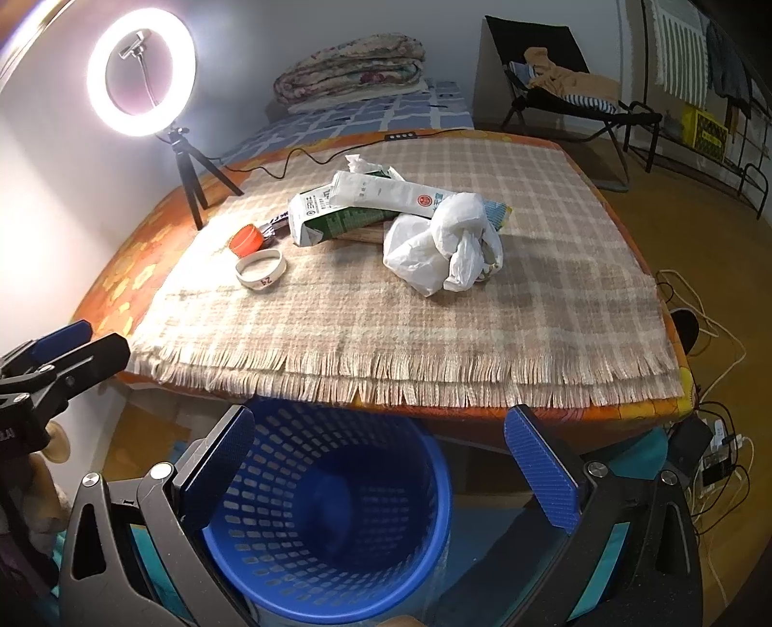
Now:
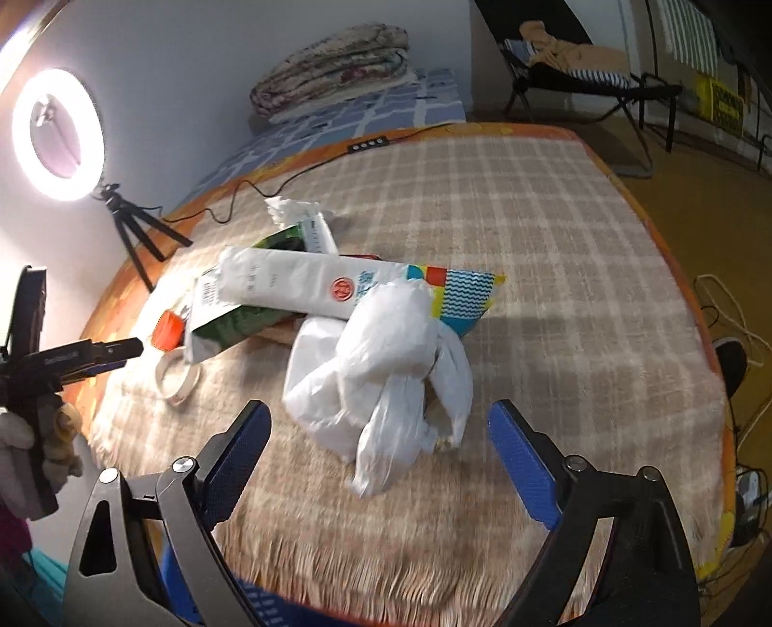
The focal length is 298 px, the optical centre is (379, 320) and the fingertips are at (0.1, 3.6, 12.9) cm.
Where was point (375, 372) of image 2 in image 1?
[459, 226]
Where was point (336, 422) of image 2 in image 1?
[428, 262]
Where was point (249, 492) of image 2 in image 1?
[347, 330]
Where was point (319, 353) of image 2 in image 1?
[412, 231]
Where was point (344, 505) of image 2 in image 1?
[427, 324]
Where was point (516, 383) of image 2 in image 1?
[522, 260]
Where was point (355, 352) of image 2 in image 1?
[447, 216]
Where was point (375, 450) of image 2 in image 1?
[462, 261]
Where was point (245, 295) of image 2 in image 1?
[356, 199]
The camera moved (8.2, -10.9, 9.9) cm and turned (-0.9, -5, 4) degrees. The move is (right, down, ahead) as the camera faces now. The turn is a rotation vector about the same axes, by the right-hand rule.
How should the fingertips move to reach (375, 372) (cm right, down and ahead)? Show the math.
In image 1: (459, 226)
Lens distortion: too large to triangulate
Estimated depth ≈ 12.4 cm
Right of the camera = (x - centre x) * depth / focal length = (375 - 379) * 12.4 / 298 = -0.2 cm
Down from the camera = (y - centre y) * depth / focal length = (372 - 320) * 12.4 / 298 = 2.2 cm
From the fingertips = (right, down, depth) - fingertips = (-0.2, 2.2, 12.4) - (0.1, 3.6, 12.9) = (-0.3, -1.4, -0.5) cm
Between the fingers? maybe
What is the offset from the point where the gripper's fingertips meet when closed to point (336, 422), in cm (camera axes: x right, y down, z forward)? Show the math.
In image 1: (428, 262)
Lens distortion: small
With the camera's turn undone = (428, 262) rotated by (0.9, 5, -4) degrees = (451, 252)
Disparity in y = 252 - 422 = -170 px
Pixels from centre = 252 - 320 = -68 px
Depth = (focal length * move down - pixels from centre * move ahead) / disparity = (298 * (-10.9) - (-68) * 9.9) / (-170) = (-3248.2 - (-673.2)) / (-170) = -2575 / (-170) = 15.1 cm
Right of the camera ≈ -2.3 cm
Down from the camera ≈ 5.4 cm
From the fingertips = (right, down, depth) - fingertips = (-2.3, 5.4, 15.1) - (0.1, 3.6, 12.9) = (-2.4, 1.8, 2.2) cm
Between the fingers? no
